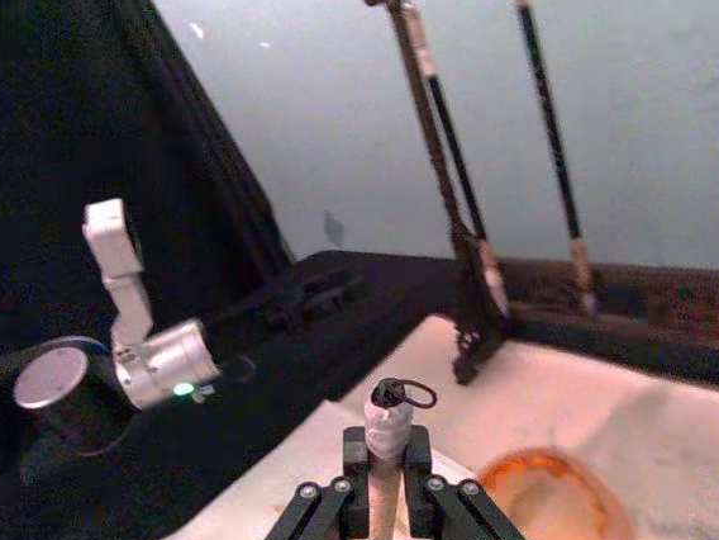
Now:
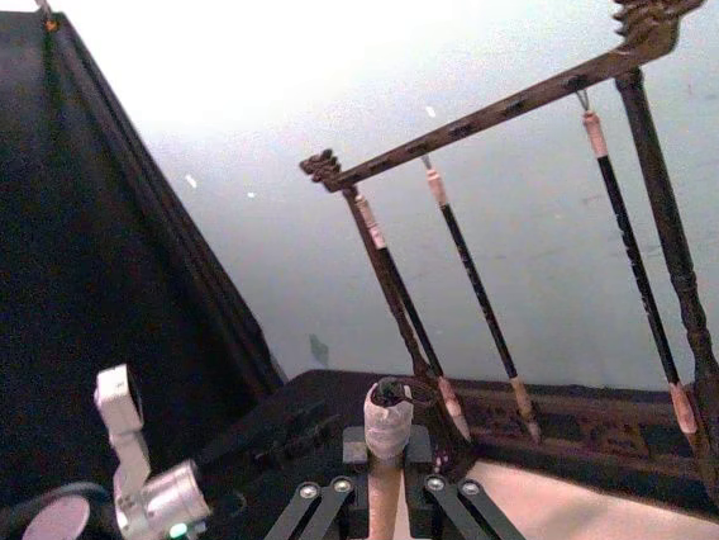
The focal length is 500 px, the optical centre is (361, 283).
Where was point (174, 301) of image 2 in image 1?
[179, 169]
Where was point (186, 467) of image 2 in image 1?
[192, 325]
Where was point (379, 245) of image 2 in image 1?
[427, 72]
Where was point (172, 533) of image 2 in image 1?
[177, 391]
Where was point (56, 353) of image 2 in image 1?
[53, 215]
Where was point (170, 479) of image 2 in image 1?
[174, 336]
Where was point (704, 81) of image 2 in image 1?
out of view
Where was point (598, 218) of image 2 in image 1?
[696, 60]
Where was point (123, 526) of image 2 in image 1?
[123, 380]
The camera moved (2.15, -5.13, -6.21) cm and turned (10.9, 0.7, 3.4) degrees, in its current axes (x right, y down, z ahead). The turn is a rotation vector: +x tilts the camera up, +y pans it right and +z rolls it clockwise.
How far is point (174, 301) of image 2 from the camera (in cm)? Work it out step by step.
Match in image 1: (179, 169)
Lens distortion: small
With the camera's turn undone = (179, 169) rotated by (-10.9, -0.7, -3.4) degrees = (173, 277)
Disparity in y = 277 − 301 = -24 px
Pixels from centre = 277 − 283 = -6 px
Depth = (focal length × move down − pixels from centre × move ahead) ÷ disparity = (500 × (-5.13) − (-6) × (-6.21)) ÷ (-24) = (-2565 − 37.26) ÷ (-24) = -2602.26 ÷ (-24) = 108.4 cm
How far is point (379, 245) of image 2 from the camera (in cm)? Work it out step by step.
Match in image 1: (427, 72)
Lens distortion: small
With the camera's turn undone = (427, 72) rotated by (-10.9, -0.7, -3.4) degrees = (408, 174)
Disparity in y = 174 − 245 = -71 px
Pixels from centre = 174 − 283 = -109 px
Depth = (focal length × move down − pixels from centre × move ahead) ÷ disparity = (500 × (-5.13) − (-109) × (-6.21)) ÷ (-71) = (-2565 − 676.89) ÷ (-71) = -3241.89 ÷ (-71) = 45.7 cm
